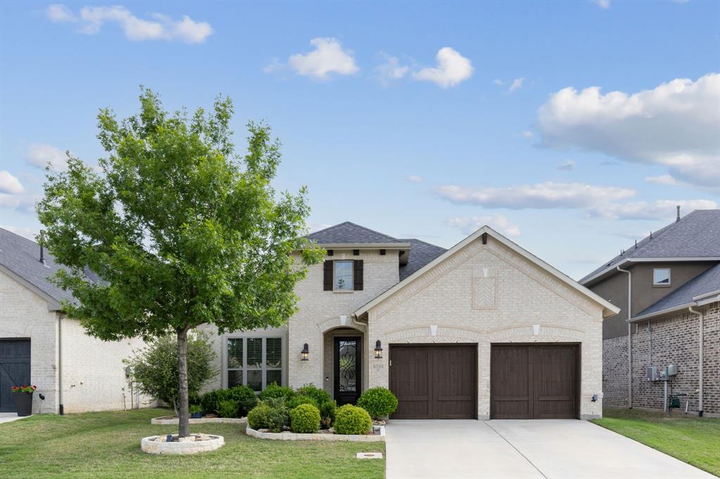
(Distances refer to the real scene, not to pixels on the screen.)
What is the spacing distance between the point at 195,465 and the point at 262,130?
7.57 metres

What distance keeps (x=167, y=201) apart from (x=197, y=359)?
8.41 metres

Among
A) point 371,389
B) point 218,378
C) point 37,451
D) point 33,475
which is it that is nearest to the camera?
point 33,475

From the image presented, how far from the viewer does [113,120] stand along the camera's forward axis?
663 inches

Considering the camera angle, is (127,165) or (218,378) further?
(218,378)

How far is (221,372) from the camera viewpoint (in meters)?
25.2

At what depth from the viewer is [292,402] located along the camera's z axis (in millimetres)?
19219

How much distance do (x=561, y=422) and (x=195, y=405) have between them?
35.4ft

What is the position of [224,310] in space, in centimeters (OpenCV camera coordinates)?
(-302, 159, 1636)

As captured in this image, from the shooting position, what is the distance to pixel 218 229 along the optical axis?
15.2 meters

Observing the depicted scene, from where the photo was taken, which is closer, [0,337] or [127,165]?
[127,165]

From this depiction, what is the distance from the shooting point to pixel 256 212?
1623 centimetres

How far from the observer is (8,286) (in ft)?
75.3

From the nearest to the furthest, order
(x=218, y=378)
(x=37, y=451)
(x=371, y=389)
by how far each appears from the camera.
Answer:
(x=37, y=451) → (x=371, y=389) → (x=218, y=378)

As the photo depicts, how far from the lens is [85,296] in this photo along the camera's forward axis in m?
15.9

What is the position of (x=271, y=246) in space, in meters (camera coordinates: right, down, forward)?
(-2.05, 0.17, 17.03)

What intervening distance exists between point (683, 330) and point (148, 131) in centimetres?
1756

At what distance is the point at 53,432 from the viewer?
19.1m

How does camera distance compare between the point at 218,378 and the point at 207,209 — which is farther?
the point at 218,378

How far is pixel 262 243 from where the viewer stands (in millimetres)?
16750

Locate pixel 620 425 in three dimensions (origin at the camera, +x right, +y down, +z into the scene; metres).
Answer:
(6.89, 4.94, 19.42)

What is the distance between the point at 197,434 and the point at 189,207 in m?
5.25

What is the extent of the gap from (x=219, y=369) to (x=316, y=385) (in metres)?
3.58
